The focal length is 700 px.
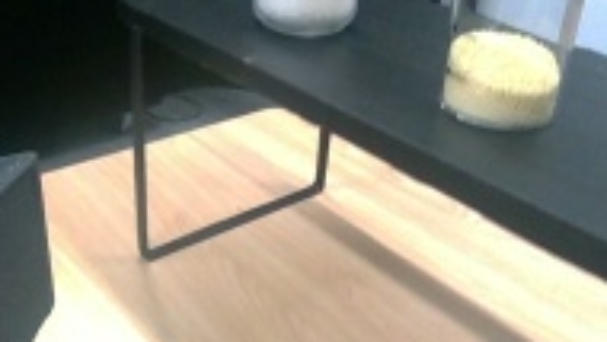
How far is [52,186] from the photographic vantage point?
706 millimetres

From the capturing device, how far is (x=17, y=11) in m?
1.28

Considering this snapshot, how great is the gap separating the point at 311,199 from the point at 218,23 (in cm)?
30.8

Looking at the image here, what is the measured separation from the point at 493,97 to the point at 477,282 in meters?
0.33

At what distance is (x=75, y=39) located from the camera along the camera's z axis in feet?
4.53

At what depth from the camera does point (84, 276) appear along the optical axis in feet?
1.92

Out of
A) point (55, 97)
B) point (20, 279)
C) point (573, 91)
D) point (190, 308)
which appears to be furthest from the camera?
point (55, 97)

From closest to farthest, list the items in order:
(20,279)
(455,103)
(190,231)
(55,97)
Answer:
(20,279) → (455,103) → (190,231) → (55,97)

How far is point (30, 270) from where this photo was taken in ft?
0.30

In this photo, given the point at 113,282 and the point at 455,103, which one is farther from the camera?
the point at 113,282

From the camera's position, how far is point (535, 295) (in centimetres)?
60.4

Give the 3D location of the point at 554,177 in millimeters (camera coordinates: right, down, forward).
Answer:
(102, 2, 282)

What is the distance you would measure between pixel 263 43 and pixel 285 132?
44.9 centimetres

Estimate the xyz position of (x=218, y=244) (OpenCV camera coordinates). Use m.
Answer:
(-0.077, 0.066, 0.636)

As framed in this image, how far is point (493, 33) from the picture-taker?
0.996 ft

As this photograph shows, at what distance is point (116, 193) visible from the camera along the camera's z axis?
2.303ft

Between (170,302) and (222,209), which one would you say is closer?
(170,302)

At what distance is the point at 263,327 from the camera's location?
0.55 meters

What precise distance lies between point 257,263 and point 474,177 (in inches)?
14.20

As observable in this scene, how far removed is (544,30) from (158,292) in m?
0.39

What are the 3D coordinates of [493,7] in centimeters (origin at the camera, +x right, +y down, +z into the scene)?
(8.3, -7.1, 30.0)

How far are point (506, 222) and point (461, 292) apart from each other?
13.31 inches
